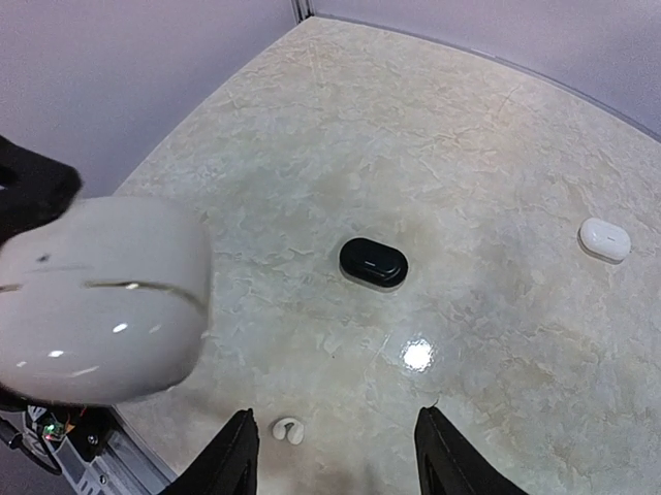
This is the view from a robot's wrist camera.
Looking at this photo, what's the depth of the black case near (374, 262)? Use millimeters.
326 mm from the camera.
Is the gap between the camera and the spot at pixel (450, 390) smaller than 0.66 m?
yep
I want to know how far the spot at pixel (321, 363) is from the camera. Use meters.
0.310 m from the camera.
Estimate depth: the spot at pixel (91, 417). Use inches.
The depth is 11.4 in.
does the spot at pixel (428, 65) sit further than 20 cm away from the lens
yep
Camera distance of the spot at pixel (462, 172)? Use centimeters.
About 38.5 cm.
